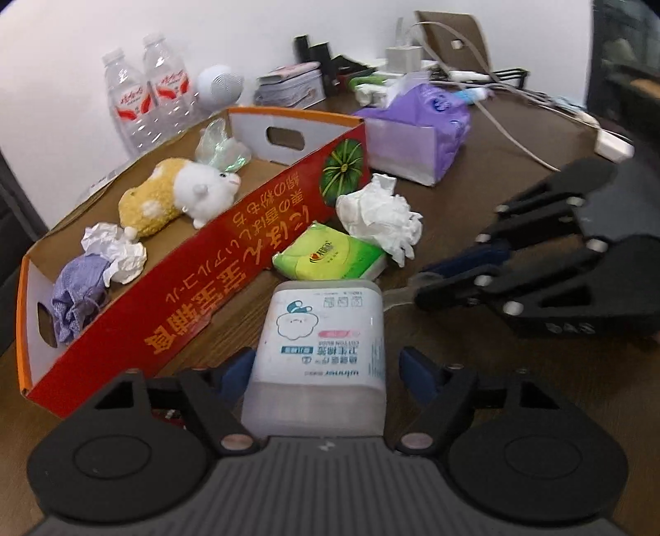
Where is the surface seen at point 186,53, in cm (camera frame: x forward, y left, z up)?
(36.5, 23.9, 36.8)

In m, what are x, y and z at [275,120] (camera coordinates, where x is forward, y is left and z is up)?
(0.309, 0.063, 0.176)

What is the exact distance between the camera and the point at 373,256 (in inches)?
7.74

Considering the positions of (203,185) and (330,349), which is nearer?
(330,349)

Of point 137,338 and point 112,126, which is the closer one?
point 137,338

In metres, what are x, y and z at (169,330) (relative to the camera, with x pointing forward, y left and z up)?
(0.172, 0.101, -0.034)

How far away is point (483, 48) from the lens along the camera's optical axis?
0.740 metres

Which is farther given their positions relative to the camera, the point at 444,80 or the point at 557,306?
the point at 444,80

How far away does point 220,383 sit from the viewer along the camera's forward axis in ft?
0.332

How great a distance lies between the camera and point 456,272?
165mm

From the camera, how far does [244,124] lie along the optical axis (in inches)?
13.61

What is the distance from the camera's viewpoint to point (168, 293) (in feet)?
0.524

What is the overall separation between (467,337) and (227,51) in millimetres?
568

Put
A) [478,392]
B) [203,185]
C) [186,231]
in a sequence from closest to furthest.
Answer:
[478,392], [203,185], [186,231]

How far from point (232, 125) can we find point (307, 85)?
0.203 meters

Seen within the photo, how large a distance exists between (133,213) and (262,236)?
6.55 inches

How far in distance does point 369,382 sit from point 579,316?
8.6cm

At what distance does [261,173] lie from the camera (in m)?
0.334

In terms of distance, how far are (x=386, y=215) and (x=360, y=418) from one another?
0.143 m

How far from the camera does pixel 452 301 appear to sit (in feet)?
0.517

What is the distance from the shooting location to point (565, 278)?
0.105m

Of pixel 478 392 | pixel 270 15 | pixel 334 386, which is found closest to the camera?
pixel 478 392

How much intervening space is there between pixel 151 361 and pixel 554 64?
1.264 meters
